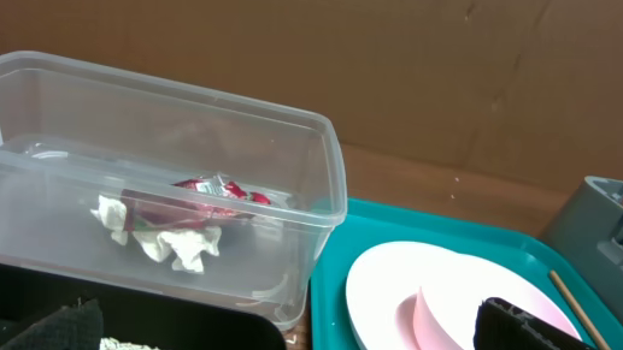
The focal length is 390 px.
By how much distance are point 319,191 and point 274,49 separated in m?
0.308

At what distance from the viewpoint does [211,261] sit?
0.304 meters

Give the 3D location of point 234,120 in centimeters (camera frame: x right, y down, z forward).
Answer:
(-8.0, -5.6, 39.9)

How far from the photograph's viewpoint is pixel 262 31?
0.554m

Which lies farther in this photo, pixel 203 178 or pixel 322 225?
pixel 203 178

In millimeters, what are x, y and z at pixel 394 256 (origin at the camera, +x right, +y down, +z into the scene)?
(78, 78, 376)

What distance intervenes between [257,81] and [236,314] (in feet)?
1.373

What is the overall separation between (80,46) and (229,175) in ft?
1.145

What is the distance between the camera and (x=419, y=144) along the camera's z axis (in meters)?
0.642

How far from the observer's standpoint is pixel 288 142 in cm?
41.0

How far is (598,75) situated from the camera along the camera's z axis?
58.7 centimetres

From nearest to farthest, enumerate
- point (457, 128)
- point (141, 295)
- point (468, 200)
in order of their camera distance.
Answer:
1. point (141, 295)
2. point (468, 200)
3. point (457, 128)

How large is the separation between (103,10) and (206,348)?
51.0cm

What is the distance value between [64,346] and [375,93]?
0.565m

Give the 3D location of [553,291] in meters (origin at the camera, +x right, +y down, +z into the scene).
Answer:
(0.255, 0.124, 0.423)

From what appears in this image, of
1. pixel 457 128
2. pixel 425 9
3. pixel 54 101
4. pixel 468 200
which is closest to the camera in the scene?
pixel 54 101

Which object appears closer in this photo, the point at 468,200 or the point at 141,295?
the point at 141,295

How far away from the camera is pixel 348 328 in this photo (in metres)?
0.311

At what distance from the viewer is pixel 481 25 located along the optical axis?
0.551 metres

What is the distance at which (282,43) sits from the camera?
0.563m

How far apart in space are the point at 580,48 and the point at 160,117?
1.884ft

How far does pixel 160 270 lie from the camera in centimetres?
29.7

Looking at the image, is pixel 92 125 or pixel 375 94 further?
pixel 375 94
